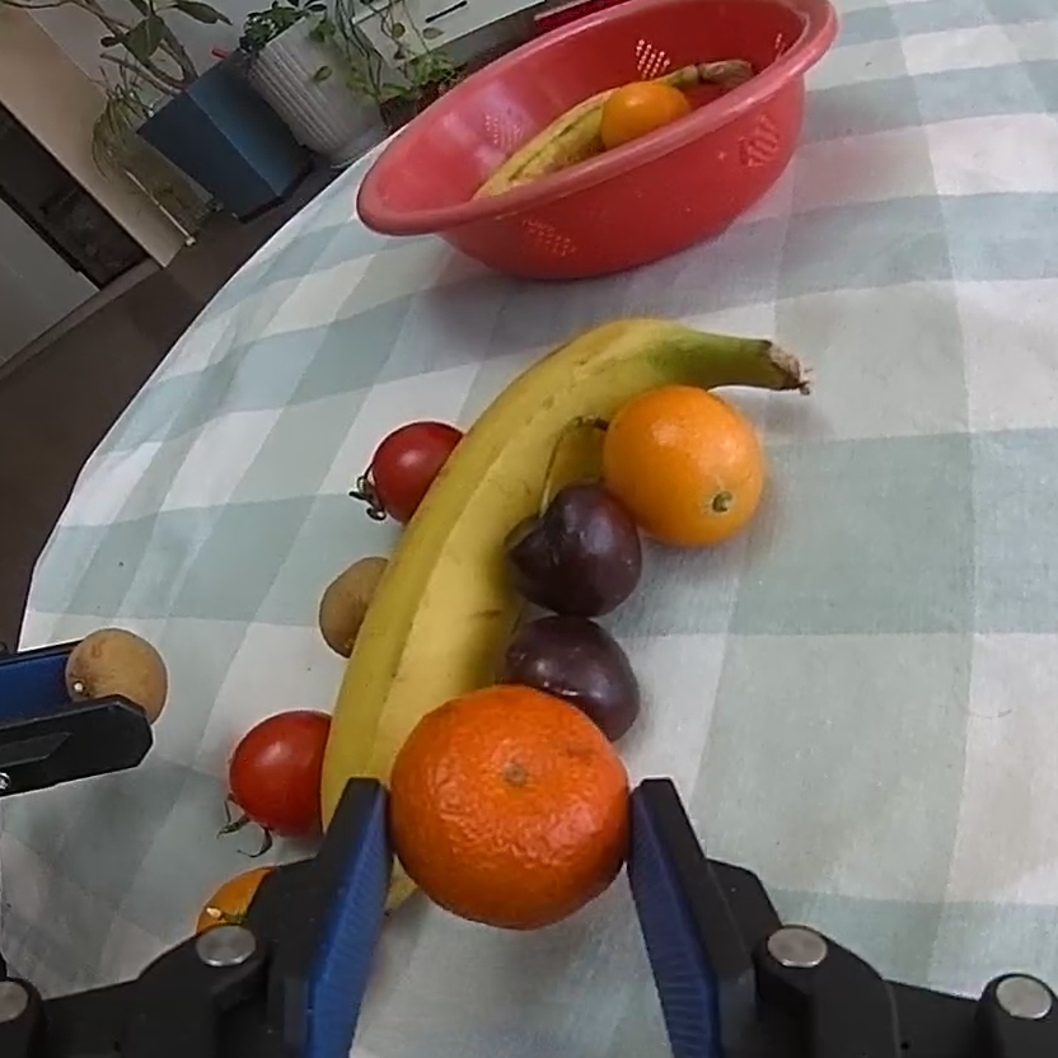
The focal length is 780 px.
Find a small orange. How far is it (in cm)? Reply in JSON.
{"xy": [506, 785], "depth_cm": 11.0}
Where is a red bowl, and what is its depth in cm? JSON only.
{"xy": [619, 210], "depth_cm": 21.3}
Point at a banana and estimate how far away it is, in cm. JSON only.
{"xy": [443, 612], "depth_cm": 17.0}
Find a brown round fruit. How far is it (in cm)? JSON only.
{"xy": [111, 664], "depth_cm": 17.9}
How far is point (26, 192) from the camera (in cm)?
253.8
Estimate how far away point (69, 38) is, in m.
2.102
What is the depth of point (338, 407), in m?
0.304
